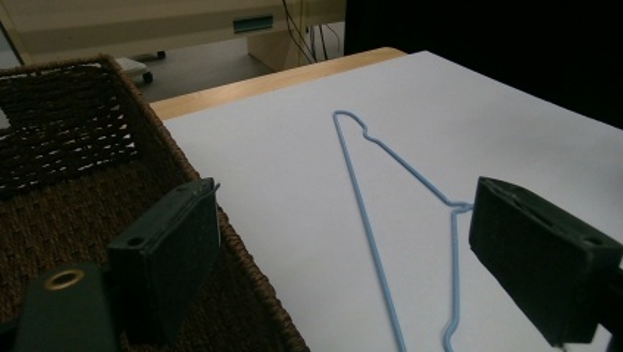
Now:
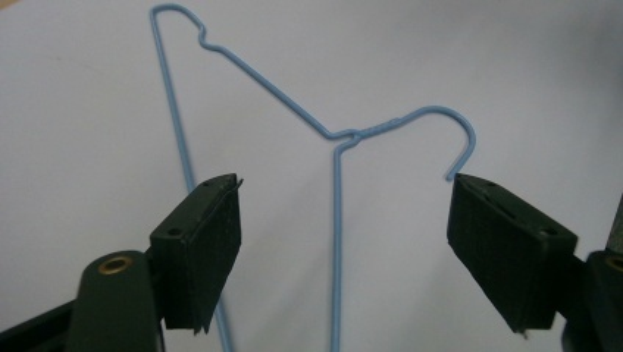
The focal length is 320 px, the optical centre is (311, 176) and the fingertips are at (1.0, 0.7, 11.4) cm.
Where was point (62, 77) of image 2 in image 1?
[283, 137]
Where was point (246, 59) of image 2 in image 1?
[392, 150]
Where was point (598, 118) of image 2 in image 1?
out of view
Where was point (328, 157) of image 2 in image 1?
[447, 217]
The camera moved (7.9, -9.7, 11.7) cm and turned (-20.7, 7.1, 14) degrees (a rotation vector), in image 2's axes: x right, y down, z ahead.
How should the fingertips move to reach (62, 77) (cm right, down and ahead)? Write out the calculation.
Same point in image 1: (283, 137)
Lens distortion: small
With the camera's turn undone = (283, 137) rotated by (20.7, -7.1, -14) degrees = (211, 22)
Parallax in x = 211 - 62 = 149 px
Pixels from centre = 211 - 311 = -100 px
Depth = (focal length * move right - pixels from centre * move ahead) / parallax = (320 * 7.9 - (-100) * 11.7) / 149 = (2528 - (-1170)) / 149 = 3698 / 149 = 24.8 cm
Right of the camera ≈ -19.6 cm
Down from the camera ≈ -7.8 cm
From the fingertips = (right, down, depth) - fingertips = (-19.6, -7.8, 24.8) - (1.0, 0.7, 11.4) = (-20.6, -8.5, 13.4) cm
Between the fingers? no
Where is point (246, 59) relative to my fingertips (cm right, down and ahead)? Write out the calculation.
Same point in image 1: (392, 150)
Lens distortion: small
With the camera's turn undone = (392, 150) rotated by (20.7, -7.1, -14) degrees = (333, 11)
Parallax in x = 333 - 246 = 87 px
Pixels from centre = 333 - 311 = 22 px
Depth = (focal length * move right - pixels from centre * move ahead) / parallax = (320 * 7.9 - 22 * 11.7) / 87 = (2528 - 257.4) / 87 = 2270.6 / 87 = 26.1 cm
Right of the camera = (x - centre x) * depth / focal length = (246 - 311) * 26.1 / 320 = -5.3 cm
Down from the camera = (y - centre y) * depth / focal length = (59 - 176) * 26.1 / 320 = -9.5 cm
From the fingertips = (right, down, depth) - fingertips = (-5.3, -9.5, 26.1) - (1.0, 0.7, 11.4) = (-6.3, -10.2, 14.7) cm
Between the fingers? no
